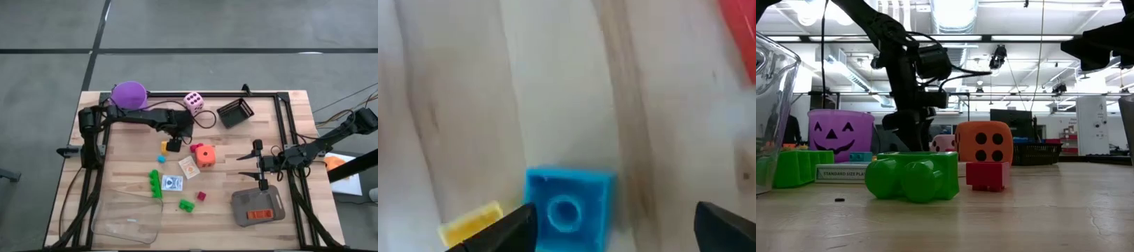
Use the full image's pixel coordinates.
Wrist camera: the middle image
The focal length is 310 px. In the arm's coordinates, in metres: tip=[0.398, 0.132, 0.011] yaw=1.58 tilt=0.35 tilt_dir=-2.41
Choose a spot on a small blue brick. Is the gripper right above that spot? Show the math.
Small blue brick: at (567, 213)
Spot straight below the gripper: (628, 200)
Error right in the picture ≈ -0.020 m
Error up in the picture ≈ -0.002 m
Picture right, in the arm's axes = (cos(yaw), sin(yaw)) = (cos(1.58), sin(1.58)) = (-0.009, 1.000)
Picture up, in the arm's axes = (-sin(yaw), cos(yaw)) = (-1.000, -0.009)
Move = error right · picture right + error up · picture up = -0.020 · (-0.009, 1.000) + (-0.002) · (-1.000, -0.009) = (0.002, -0.020) m
Goal = tip + move = (0.398, 0.132) + (0.002, -0.020) = (0.400, 0.112) m
Length of the move = √(0.002² + (-0.020)²) = 0.02010 m
Lined up (within 0.02 m)? 0.02010 ≥ 0.02, so no
